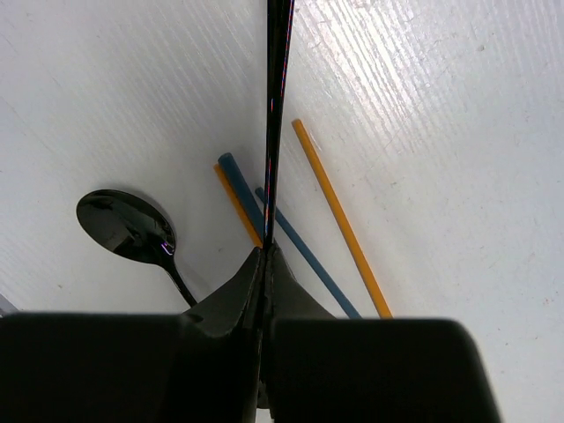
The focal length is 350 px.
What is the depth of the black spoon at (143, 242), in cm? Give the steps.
Physical size: about 2.8 cm
Edge pixels: (132, 259), (162, 214)
Size in the image = sqrt((162 - 132)^2 + (259 - 214)^2) = 54 px
Distance = focal length * physical size / size in the image = 350 * 2.8 / 54 = 18.1 cm
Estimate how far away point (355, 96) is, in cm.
15.8
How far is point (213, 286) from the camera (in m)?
0.20
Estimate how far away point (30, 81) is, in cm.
15.9
